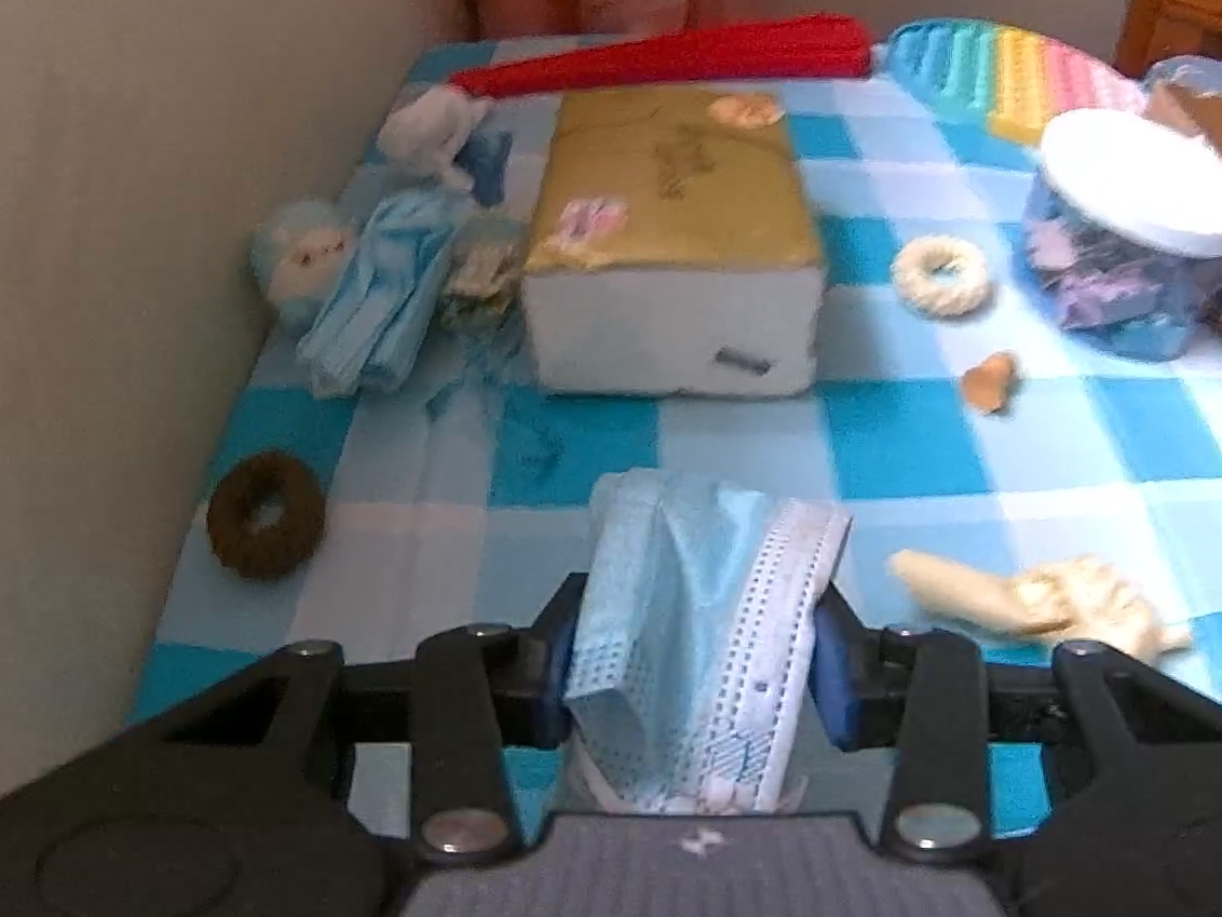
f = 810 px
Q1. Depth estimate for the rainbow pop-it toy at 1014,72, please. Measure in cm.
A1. The rainbow pop-it toy at 1014,72 sits about 50.9 cm away.

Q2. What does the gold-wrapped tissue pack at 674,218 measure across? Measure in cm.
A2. Something like 9.3 cm.

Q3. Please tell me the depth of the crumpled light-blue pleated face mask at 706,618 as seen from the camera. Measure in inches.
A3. About 5.1 in.

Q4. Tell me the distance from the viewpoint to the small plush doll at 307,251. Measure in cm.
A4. The small plush doll at 307,251 sits about 28.0 cm away.

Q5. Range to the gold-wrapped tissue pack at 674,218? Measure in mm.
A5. The gold-wrapped tissue pack at 674,218 sits about 256 mm away.

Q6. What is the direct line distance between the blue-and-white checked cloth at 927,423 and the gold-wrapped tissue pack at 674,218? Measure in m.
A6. Estimated: 0.115 m.

